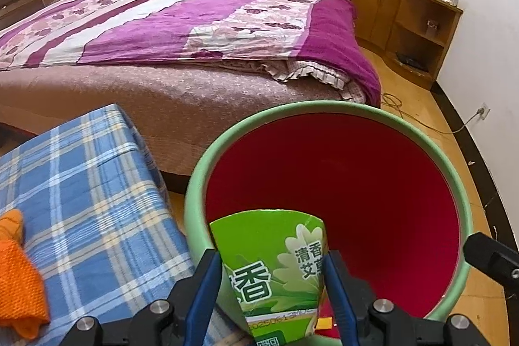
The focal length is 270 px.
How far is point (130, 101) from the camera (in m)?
0.59
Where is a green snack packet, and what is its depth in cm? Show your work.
Location: (271, 252)
Edges: (232, 288), (322, 258)
Span in the image = sqrt((322 - 232)^2 + (288 - 258)^2) = 95 px
True span ≈ 4.2 cm
Depth = focal length * true span / span in the image = 270 * 4.2 / 95 = 11.9 cm
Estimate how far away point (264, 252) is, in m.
0.12
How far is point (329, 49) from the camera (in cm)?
52.6
